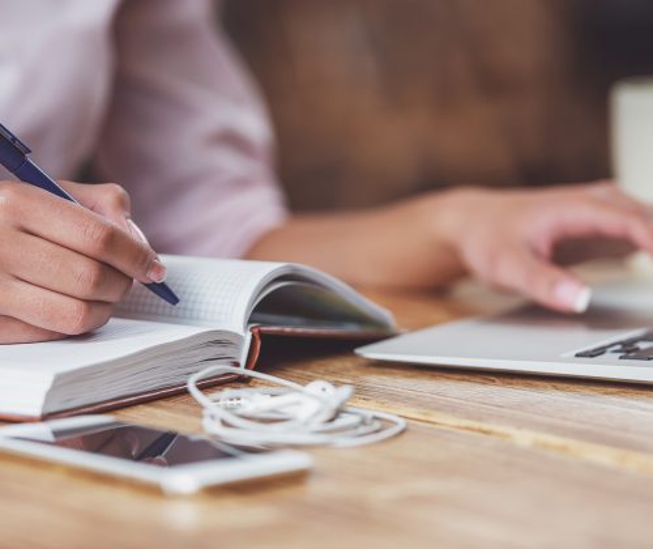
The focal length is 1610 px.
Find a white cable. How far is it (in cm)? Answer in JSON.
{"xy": [287, 413], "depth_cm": 61.3}
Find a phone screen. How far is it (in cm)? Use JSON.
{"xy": [143, 443], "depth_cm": 57.6}
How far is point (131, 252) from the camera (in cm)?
66.8
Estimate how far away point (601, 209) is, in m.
0.88
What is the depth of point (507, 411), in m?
0.64
